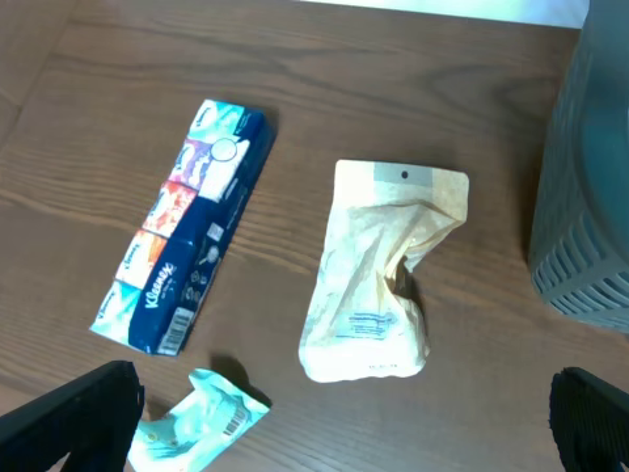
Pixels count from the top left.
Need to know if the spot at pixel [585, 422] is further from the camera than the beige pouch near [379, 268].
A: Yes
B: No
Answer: B
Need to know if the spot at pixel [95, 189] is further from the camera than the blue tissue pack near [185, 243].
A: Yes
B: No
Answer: A
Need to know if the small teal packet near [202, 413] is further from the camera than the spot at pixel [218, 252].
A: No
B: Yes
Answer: A
